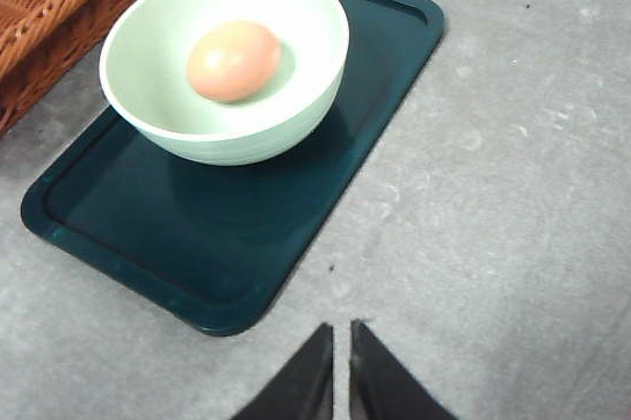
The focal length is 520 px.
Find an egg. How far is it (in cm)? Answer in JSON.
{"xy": [232, 60], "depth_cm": 30.1}
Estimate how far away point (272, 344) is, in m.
0.26
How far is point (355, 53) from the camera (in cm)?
35.3
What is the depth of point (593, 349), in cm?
25.2
